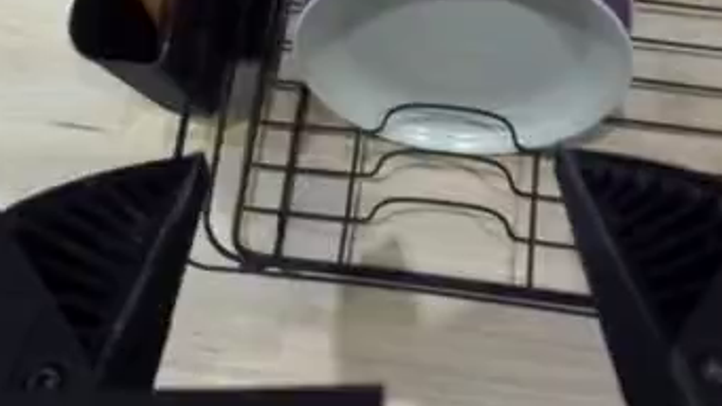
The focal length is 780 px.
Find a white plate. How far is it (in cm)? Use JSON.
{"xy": [454, 26], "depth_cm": 40.7}
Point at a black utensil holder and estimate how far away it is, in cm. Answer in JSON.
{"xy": [176, 64], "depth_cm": 39.2}
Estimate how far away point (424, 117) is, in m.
0.469
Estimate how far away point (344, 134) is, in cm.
49.2
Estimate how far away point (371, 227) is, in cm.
47.4
